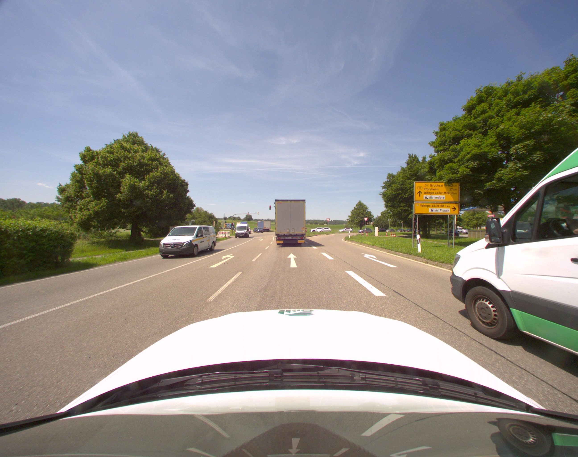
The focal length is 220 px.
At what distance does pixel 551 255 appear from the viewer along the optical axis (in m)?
2.29

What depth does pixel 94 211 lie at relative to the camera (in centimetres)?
1755

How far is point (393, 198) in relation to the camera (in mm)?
32392

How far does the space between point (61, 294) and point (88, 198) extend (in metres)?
18.1

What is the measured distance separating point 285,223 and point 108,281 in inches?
490

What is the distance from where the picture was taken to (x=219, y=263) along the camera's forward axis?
9.86m

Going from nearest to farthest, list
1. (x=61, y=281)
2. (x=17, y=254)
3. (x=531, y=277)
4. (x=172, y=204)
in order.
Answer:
(x=531, y=277), (x=61, y=281), (x=17, y=254), (x=172, y=204)

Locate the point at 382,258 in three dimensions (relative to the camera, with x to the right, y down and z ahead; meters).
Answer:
(4.63, 1.58, 11.14)

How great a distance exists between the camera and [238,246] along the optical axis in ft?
62.0

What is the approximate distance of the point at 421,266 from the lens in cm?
863

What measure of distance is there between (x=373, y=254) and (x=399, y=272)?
18.2 feet

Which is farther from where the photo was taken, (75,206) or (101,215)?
(75,206)

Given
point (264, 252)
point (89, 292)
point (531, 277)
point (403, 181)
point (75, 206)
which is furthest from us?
point (403, 181)

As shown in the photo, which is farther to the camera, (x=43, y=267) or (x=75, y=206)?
(x=75, y=206)

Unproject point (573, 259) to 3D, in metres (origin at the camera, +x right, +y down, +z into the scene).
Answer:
(2.72, 0.31, 2.10)

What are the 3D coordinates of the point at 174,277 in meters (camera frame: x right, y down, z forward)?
(-3.79, 1.58, 6.93)

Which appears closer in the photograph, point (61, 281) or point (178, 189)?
point (61, 281)

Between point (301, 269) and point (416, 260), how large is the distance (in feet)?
19.1

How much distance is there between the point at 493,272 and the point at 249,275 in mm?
5874

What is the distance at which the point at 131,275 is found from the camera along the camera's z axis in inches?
297

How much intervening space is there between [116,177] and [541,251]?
2418 cm

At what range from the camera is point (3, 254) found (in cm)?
714

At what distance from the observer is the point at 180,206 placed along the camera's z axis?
21425 millimetres
